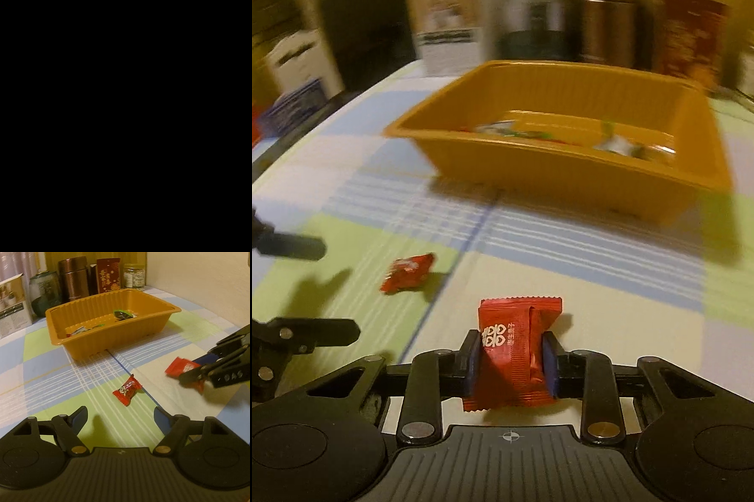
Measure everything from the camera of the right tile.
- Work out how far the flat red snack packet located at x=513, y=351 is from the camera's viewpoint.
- 12.7 cm
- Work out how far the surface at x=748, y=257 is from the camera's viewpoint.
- 19.1 cm
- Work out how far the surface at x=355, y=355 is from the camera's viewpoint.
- 18.0 cm
